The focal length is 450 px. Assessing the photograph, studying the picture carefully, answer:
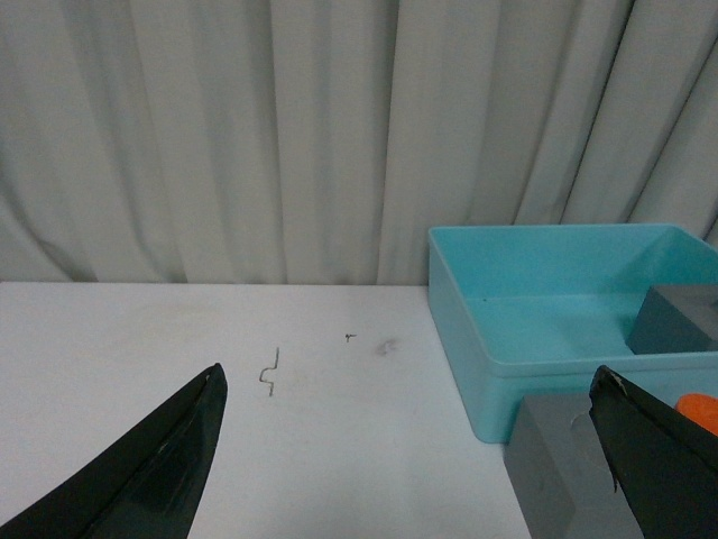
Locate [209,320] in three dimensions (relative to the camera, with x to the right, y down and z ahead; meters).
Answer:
(-0.180, 0.053, 0.538)

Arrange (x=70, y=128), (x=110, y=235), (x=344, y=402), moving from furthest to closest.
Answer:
(x=110, y=235), (x=70, y=128), (x=344, y=402)

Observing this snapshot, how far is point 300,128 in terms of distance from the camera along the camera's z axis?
47.6cm

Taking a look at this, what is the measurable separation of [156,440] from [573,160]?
1.791 feet

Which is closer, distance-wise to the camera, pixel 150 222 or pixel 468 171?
pixel 468 171

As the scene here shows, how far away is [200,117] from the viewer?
465 mm

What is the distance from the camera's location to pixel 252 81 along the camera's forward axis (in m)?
0.462

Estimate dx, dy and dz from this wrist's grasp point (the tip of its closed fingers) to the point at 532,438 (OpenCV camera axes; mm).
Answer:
(115, 94, 216)

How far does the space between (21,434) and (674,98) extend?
72.0 cm

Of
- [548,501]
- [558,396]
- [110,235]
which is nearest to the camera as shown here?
[548,501]

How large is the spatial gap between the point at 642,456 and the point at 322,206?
1.564 ft

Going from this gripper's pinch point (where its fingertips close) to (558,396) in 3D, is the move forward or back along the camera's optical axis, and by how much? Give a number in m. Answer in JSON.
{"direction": "forward", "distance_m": 0.228}

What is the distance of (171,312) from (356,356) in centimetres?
24.1

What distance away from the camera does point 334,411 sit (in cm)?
42.3

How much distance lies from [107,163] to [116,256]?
133mm

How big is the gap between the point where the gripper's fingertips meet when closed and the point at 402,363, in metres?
0.386

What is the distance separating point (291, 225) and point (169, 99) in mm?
187

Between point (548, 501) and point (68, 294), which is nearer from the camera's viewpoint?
point (548, 501)

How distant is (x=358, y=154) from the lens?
50.1 cm

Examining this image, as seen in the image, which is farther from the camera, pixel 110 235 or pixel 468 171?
pixel 110 235

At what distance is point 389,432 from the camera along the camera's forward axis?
40.2 cm

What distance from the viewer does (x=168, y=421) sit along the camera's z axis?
0.079 metres

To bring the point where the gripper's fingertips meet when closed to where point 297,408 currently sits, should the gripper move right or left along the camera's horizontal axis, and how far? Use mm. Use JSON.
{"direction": "left", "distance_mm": 67}

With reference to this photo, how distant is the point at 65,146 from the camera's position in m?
0.478

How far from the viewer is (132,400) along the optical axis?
0.432 meters

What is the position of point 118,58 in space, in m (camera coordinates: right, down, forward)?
(-0.241, -0.217, 0.444)

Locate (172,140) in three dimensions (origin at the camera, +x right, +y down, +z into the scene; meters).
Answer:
(-0.200, -0.145, 0.479)
